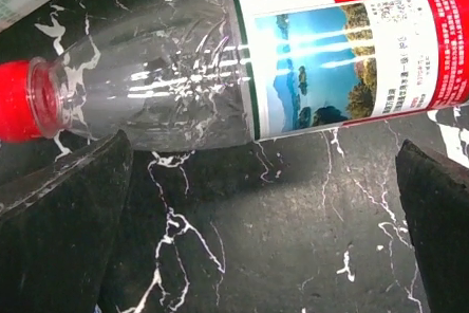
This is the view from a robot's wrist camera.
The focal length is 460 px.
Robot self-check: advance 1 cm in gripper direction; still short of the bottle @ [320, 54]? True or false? true
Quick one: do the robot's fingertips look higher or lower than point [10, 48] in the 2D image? lower
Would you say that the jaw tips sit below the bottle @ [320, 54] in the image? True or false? true
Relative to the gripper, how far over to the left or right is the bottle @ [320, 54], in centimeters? right 2.1 cm
